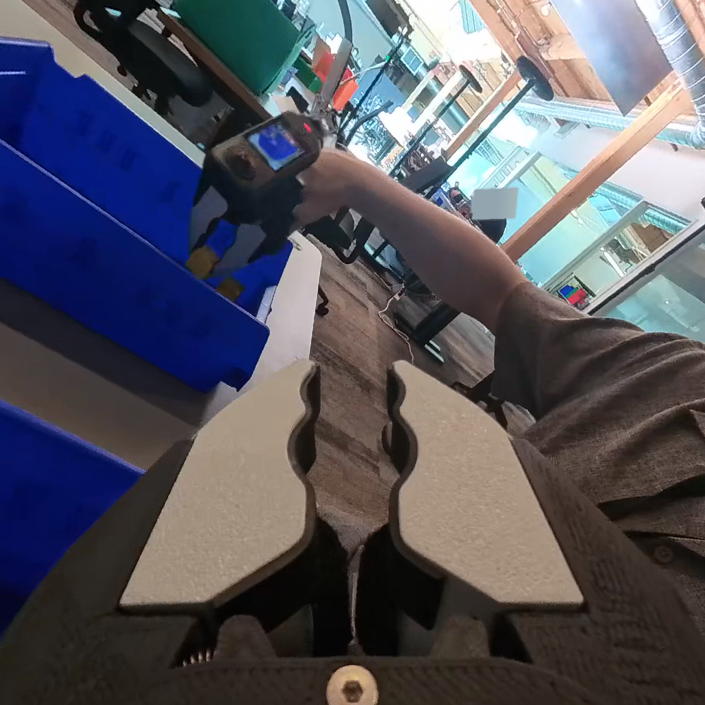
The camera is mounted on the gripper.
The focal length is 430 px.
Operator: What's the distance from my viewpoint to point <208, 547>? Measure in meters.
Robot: It's 0.068 m away.
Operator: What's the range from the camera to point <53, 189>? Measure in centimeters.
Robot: Maybe 29.3 cm.
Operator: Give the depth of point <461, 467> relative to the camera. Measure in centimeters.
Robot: Estimated at 8.4 cm.
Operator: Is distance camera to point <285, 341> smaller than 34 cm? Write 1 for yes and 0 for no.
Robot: 0
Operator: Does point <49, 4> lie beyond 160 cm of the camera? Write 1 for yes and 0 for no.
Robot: 1
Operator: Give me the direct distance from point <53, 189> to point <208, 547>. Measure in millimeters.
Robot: About 312 mm.
